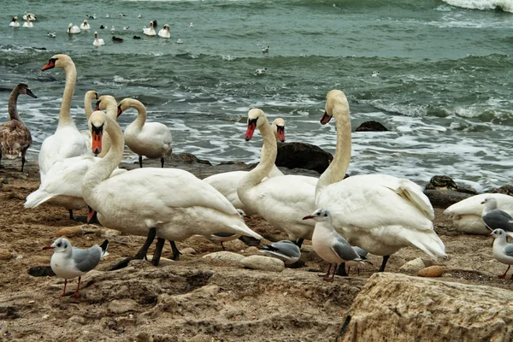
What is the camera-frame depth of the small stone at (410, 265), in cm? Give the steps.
Edge pixels: (400, 271), (424, 262)
Actual span parallel to the image plane ≈ 22.5 cm
Span in pixels = √((424 − 400)² + (271 − 262)²) = 26 px
Focal length ≈ 1580 px
Distance = focal length × actual span / span in pixels = 1580 × 22.5 / 26 = 1367.3 cm
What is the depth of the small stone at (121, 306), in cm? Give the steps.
Edge pixels: (107, 307), (138, 305)
Actual span parallel to the image plane ≈ 19.2 cm
Span in pixels = √((138 − 107)² + (307 − 305)²) = 31 px
Distance = focal length × actual span / span in pixels = 1580 × 19.2 / 31 = 978.6 cm
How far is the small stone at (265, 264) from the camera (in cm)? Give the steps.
Edge pixels: (240, 260), (284, 266)
Actual span parallel to the image plane ≈ 34.4 cm
Span in pixels = √((284 − 240)² + (266 − 260)²) = 44 px
Distance = focal length × actual span / span in pixels = 1580 × 34.4 / 44 = 1235.3 cm
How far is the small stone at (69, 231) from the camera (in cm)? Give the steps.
Edge pixels: (56, 234), (83, 230)
Actual span parallel to the image plane ≈ 25.8 cm
Span in pixels = √((83 − 56)² + (234 − 230)²) = 27 px
Distance = focal length × actual span / span in pixels = 1580 × 25.8 / 27 = 1509.8 cm
